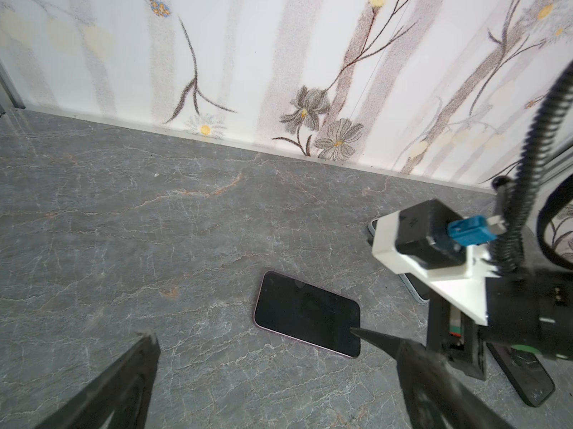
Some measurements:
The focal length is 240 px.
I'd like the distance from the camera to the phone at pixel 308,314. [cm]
Around 31.9 cm.
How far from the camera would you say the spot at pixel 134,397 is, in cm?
Approximately 8.0 cm.
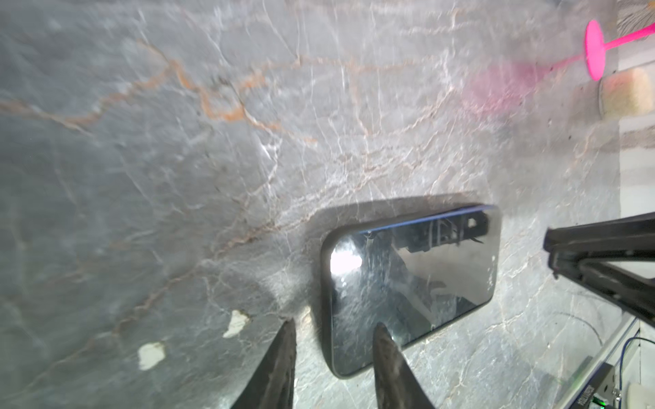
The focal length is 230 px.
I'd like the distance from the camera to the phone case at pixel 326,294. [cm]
Around 11.0 cm.
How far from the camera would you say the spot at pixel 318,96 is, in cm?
Approximately 11.8 cm.
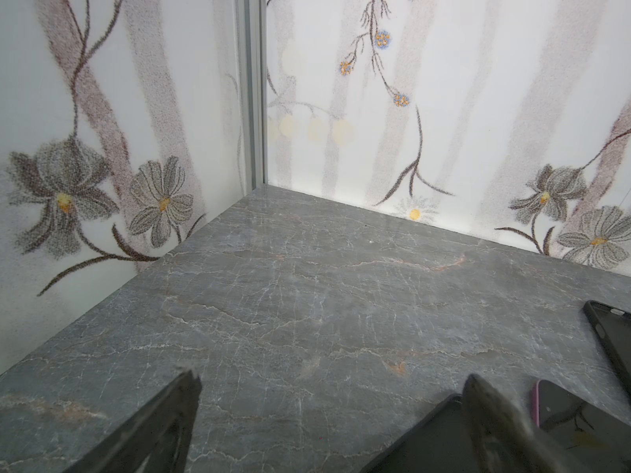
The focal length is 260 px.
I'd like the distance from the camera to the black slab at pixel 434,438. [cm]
Around 18.4 cm.
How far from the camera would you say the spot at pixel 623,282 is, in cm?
Approximately 35.5 cm.
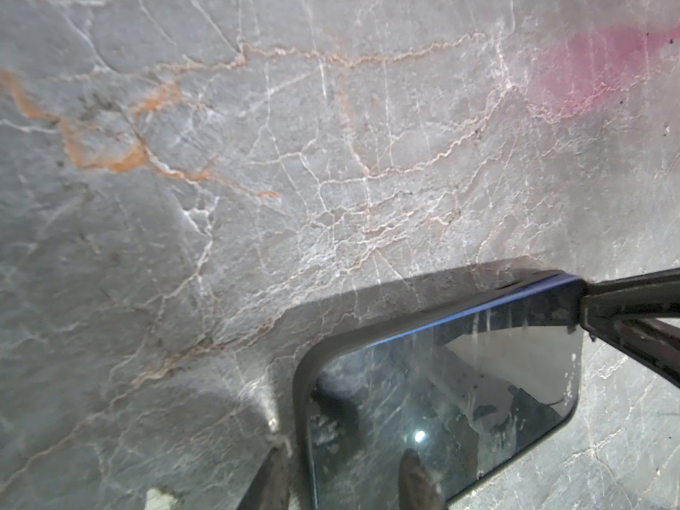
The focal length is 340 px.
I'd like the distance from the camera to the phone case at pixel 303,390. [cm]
Around 9.6 cm.
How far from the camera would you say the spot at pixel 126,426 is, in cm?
Approximately 8.6 cm.
